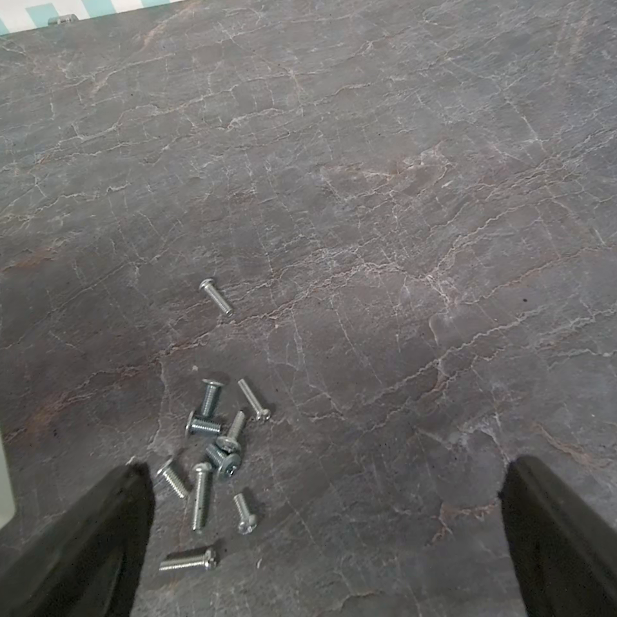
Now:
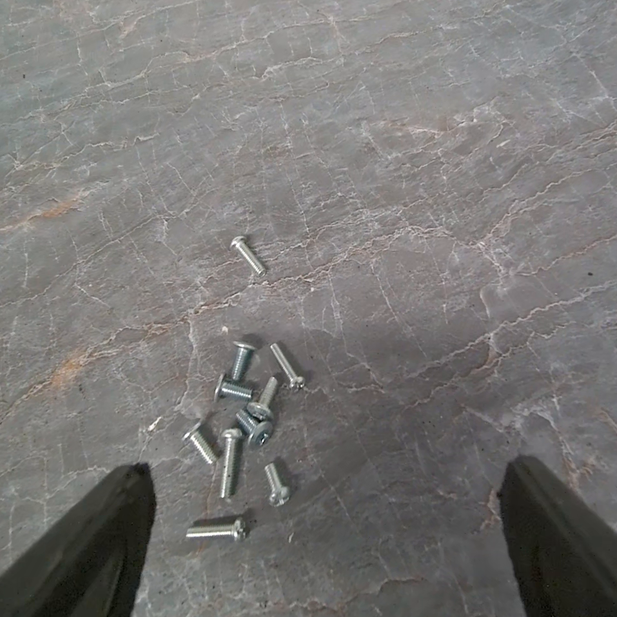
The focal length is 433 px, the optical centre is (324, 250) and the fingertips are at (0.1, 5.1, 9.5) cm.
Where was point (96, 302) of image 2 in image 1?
[70, 348]
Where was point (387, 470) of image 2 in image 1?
[348, 493]
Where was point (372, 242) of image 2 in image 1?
[331, 279]
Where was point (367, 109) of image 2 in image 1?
[325, 156]
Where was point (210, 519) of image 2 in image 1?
[182, 552]
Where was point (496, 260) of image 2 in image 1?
[443, 291]
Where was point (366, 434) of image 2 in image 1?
[328, 460]
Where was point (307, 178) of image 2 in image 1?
[271, 222]
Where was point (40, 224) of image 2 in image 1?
[15, 275]
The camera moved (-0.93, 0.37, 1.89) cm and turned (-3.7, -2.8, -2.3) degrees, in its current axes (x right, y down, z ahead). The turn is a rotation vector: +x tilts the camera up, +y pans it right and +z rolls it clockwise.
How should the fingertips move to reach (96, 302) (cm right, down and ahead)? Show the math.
Match in image 1: (70, 348)
Lens distortion: small
Without the rotation = (70, 348) rotated by (3.7, 2.8, 2.3) degrees = (97, 307)
Parallax in y = 307 − 302 = 5 px, too small to triangulate
Depth by eye ≈ 22.5 cm
Right of the camera ≈ -11.8 cm
Down from the camera ≈ 2.5 cm
From the fingertips = (right, down, depth) − fingertips = (-11.8, 2.5, 22.5) − (0.1, 5.1, 9.5) = (-11.9, -2.6, 13.0) cm
If I closed now, would that point be between the fingertips? no
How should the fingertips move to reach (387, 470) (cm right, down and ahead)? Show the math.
Match in image 1: (348, 493)
Lens distortion: small
Without the rotation = (348, 493) rotated by (3.7, 2.8, 2.3) degrees = (359, 459)
Parallax in x = 359 − 387 = -28 px
Pixels from centre = 359 − 324 = 35 px
Depth = (focal length × move right − pixels from centre × move ahead) ÷ parallax = (433 × (-0.93) − 35 × 1.89) ÷ (-28) = (-402.69 − 66.15) ÷ (-28) = -468.84 ÷ (-28) = 16.7 cm
Right of the camera ≈ 2.5 cm
Down from the camera ≈ 8.0 cm
From the fingertips = (right, down, depth) − fingertips = (2.5, 8.0, 16.7) − (0.1, 5.1, 9.5) = (2.4, 2.9, 7.2) cm
If I closed now, would that point be between the fingertips? no
